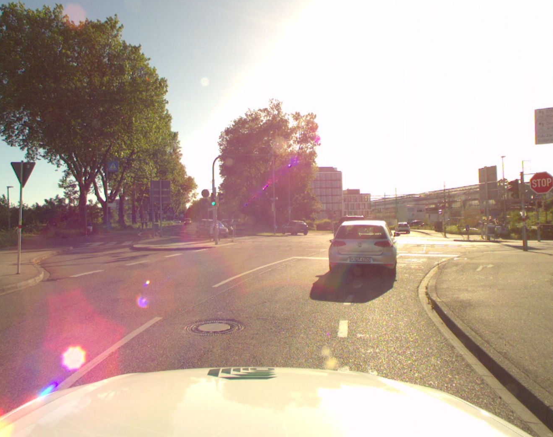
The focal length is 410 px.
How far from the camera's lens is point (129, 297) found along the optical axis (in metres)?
7.72

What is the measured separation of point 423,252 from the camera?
18.0m

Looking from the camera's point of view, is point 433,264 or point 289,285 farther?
point 433,264

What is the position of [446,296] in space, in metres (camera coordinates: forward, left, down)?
(7.65, -2.96, 1.36)

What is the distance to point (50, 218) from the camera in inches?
1832

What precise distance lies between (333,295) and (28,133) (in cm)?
5314

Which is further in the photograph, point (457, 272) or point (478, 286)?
point (457, 272)

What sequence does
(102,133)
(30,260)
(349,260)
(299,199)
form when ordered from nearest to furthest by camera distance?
(349,260), (30,260), (102,133), (299,199)

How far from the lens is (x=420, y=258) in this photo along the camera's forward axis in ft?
49.3

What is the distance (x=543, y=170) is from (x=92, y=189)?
163 ft

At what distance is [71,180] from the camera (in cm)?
4206

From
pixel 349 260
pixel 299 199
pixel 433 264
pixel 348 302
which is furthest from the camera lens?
pixel 299 199

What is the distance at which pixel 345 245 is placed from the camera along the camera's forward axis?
10.6 meters

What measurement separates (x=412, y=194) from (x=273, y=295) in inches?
2311

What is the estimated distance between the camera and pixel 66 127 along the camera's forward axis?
35.7 m

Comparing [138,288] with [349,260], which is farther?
[349,260]

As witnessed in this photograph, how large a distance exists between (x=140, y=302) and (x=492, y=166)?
33.2 meters

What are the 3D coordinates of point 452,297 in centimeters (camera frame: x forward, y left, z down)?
(732, -293, 132)

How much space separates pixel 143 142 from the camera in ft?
140

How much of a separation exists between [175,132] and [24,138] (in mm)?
36993

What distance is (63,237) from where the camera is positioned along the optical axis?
31.9m

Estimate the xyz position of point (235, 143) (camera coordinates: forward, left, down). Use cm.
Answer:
(6316, 672, -1156)

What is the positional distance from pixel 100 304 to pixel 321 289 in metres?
4.39
